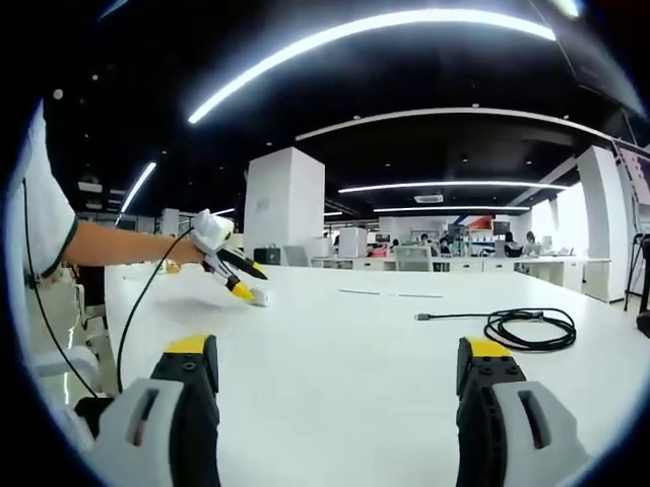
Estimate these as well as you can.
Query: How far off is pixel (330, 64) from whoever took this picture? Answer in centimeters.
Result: 164.8 centimeters
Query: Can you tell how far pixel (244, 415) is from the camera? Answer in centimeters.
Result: 11.4 centimeters
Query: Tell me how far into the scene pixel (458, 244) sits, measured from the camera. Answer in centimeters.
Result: 518.5 centimeters
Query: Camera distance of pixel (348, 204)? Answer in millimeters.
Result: 5274 millimeters
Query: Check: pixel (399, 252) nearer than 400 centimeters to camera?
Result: yes
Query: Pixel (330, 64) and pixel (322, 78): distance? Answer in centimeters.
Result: 24.7 centimeters
